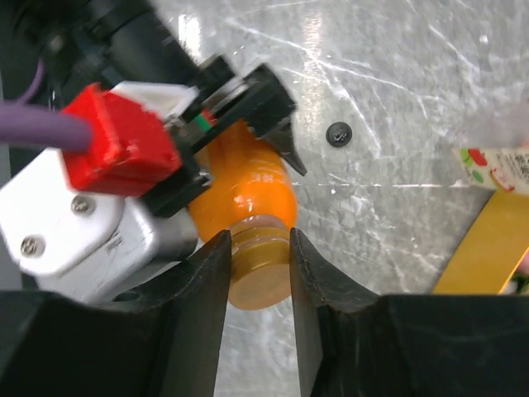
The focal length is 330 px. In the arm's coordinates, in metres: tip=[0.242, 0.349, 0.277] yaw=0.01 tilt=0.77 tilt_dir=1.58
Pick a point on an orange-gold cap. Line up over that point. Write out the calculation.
Orange-gold cap: pixel (259, 248)
Spot straight below the gripper: (259, 237)
Error right in the picture ~ 0.001 m
Error up in the picture ~ -0.002 m
Picture right, in the arm's axes = (cos(yaw), sin(yaw)) = (cos(0.01), sin(0.01)) = (1.000, 0.010)
Picture up, in the arm's axes = (-sin(yaw), cos(yaw)) = (-0.010, 1.000)
Move = error right * picture right + error up * picture up = 0.001 * (1.000, 0.010) + (-0.002) * (-0.010, 1.000) = (0.001, -0.002) m
Goal = tip + move = (0.242, 0.349) + (0.001, -0.002) = (0.243, 0.347) m
Length of the move = sqrt(0.001**2 + (-0.002)**2) = 0.002 m
Lined up before moving (within 0.02 m)? 0.002 < 0.02, so yes
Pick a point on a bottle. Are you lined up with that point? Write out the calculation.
Bottle: pixel (249, 200)
Spot straight below the gripper: (259, 237)
Error right in the picture ~ -0.005 m
Error up in the picture ~ 0.016 m
Picture right, in the arm's axes = (cos(yaw), sin(yaw)) = (cos(0.01), sin(0.01)) = (1.000, 0.010)
Picture up, in the arm's axes = (-sin(yaw), cos(yaw)) = (-0.010, 1.000)
Move = error right * picture right + error up * picture up = -0.005 * (1.000, 0.010) + 0.016 * (-0.010, 1.000) = (-0.005, 0.016) m
Goal = tip + move = (0.242, 0.349) + (-0.005, 0.016) = (0.237, 0.365) m
Length of the move = sqrt((-0.005)**2 + 0.016**2) = 0.017 m
Lined up (within 0.02 m)? 0.017 < 0.02, so yes
